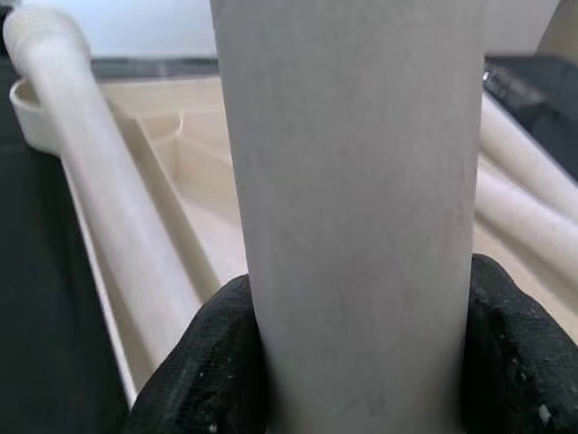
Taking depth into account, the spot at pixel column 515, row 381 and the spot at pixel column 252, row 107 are 5 cm apart.
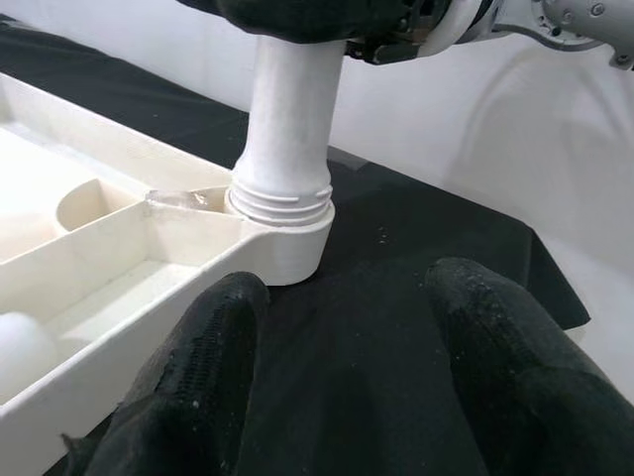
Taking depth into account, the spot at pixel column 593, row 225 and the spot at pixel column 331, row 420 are 34 cm apart.
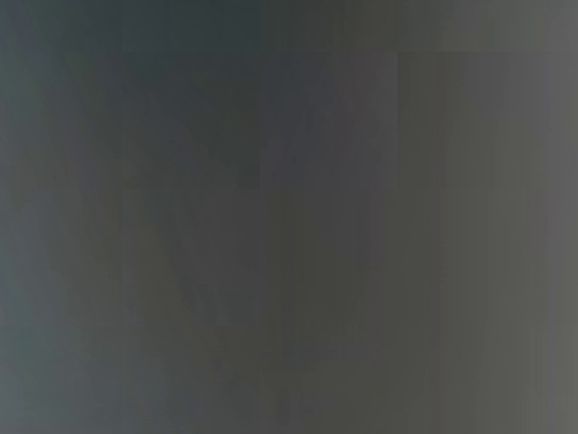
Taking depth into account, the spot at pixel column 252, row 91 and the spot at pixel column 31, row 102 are 1 cm apart.
